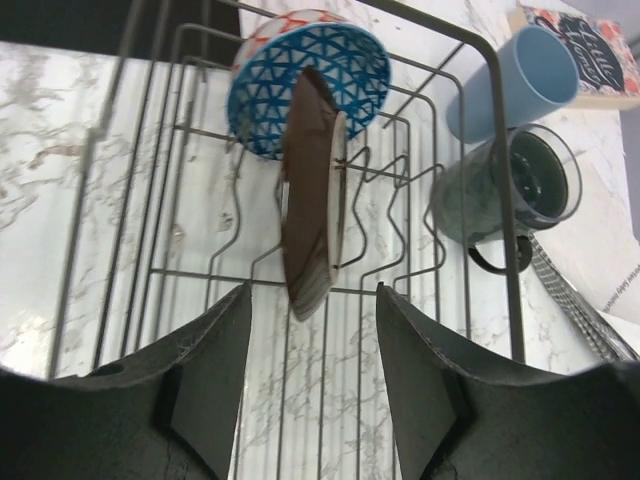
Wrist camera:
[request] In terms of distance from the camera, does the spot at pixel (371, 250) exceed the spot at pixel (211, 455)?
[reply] yes
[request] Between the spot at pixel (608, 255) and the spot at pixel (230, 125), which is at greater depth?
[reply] the spot at pixel (608, 255)
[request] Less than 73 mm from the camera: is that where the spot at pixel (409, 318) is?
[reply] no
